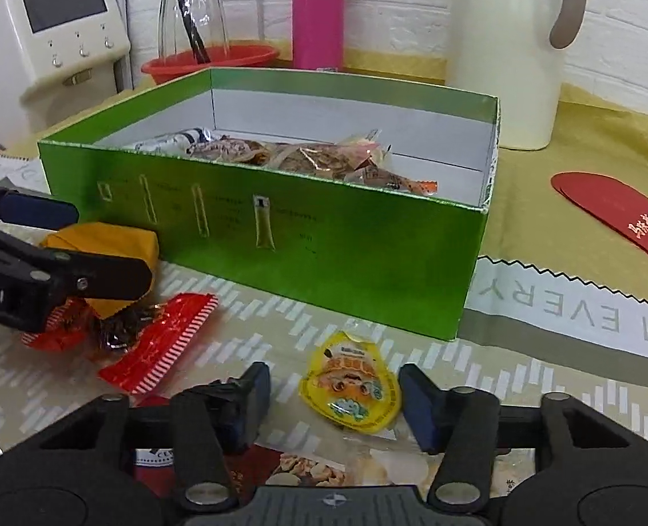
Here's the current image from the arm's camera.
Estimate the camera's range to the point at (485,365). approximately 17.9cm
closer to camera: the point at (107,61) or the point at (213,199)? the point at (213,199)
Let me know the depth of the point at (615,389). approximately 16.1cm
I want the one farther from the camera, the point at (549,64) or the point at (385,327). the point at (549,64)
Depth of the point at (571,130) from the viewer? approximately 44.4cm
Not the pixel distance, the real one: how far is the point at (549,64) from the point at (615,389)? approximately 33.3cm
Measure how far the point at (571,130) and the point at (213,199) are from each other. approximately 45.4cm
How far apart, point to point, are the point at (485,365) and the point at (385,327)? approximately 5.1cm
